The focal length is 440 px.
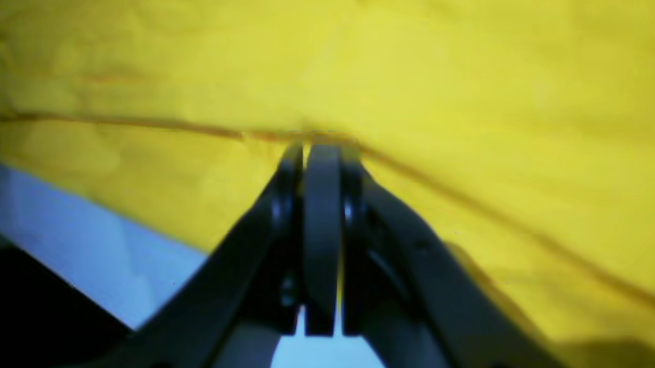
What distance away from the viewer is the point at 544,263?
19.1 cm

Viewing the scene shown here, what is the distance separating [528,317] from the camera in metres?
0.192

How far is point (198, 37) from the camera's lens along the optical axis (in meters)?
0.326

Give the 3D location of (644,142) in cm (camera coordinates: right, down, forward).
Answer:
(12.7, -1.6, 17.5)

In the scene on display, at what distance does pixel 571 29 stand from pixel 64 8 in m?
0.448

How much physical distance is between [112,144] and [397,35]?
266 mm

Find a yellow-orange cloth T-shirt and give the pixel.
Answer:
[455,71]

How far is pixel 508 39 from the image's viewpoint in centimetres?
20.7

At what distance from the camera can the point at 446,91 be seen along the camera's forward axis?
221 millimetres

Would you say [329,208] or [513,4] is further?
[513,4]

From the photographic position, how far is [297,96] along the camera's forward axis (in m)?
0.273

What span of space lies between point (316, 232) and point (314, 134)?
0.582 feet

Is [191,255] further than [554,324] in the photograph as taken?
Yes

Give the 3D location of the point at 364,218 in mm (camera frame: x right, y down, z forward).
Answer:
(8, 8, 92)

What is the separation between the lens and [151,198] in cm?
34.6

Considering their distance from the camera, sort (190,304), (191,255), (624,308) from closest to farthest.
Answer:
1. (190,304)
2. (624,308)
3. (191,255)

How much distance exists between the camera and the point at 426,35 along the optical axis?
230 mm

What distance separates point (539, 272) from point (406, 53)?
0.128 m
